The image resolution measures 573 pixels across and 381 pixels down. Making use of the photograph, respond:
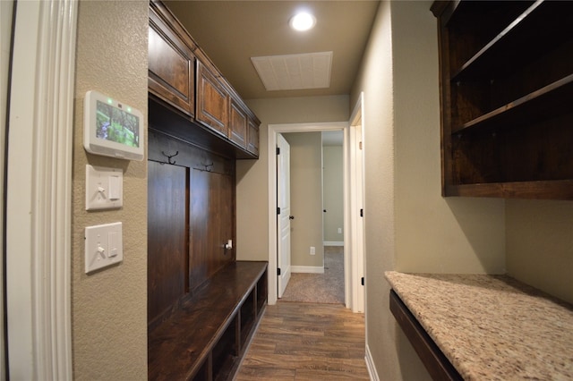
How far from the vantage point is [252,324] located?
7.01 ft

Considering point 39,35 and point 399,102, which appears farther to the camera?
point 399,102

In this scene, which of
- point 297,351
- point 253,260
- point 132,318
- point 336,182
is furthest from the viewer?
point 336,182

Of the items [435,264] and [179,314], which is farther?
[179,314]

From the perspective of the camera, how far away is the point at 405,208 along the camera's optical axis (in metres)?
1.17

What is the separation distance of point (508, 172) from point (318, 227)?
2915 mm

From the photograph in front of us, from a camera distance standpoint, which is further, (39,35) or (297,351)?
(297,351)

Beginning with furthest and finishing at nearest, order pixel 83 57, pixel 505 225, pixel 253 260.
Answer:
pixel 253 260, pixel 505 225, pixel 83 57

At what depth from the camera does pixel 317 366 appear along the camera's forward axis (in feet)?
5.74

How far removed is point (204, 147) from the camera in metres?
1.98

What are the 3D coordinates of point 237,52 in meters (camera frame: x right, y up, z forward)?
(-0.40, 1.13, 1.87)

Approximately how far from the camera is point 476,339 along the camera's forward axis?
2.10 ft

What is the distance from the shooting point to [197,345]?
48.0 inches

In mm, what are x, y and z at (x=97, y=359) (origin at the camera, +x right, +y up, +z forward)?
(-502, -447, 608)

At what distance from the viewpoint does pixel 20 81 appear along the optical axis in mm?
509

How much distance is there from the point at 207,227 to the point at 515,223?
2.04 metres

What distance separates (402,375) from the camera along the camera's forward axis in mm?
1121

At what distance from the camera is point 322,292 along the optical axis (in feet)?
9.93

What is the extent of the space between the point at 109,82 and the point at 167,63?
1.73 feet

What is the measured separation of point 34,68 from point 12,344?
0.60 m

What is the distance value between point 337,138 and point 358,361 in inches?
157

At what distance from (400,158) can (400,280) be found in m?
0.59

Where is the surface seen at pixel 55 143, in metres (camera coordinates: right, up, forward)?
(-0.53, 0.11, 0.53)
